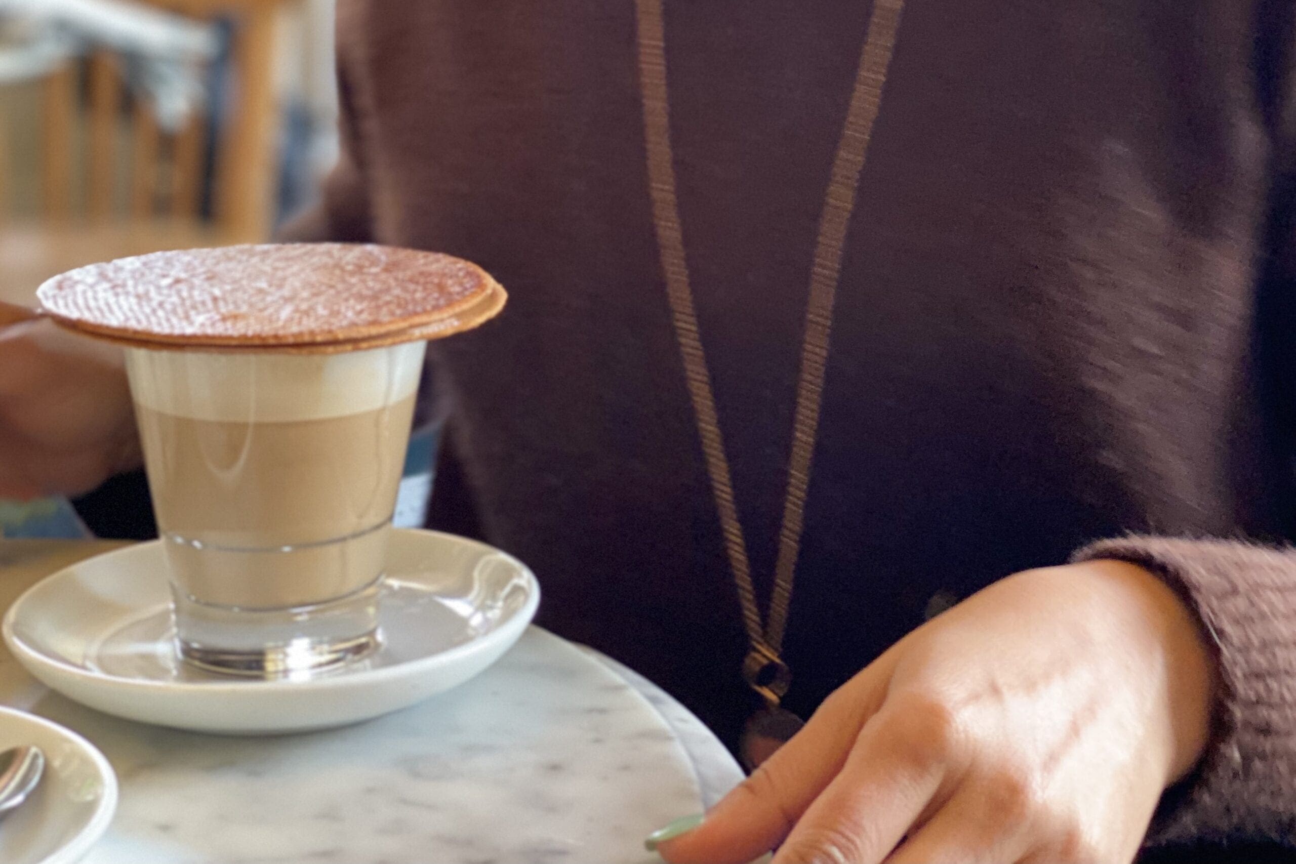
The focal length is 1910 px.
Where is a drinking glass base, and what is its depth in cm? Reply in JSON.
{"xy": [280, 657], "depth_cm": 48.6}
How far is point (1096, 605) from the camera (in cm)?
44.8
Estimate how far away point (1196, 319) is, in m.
0.54
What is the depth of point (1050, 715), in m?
0.42
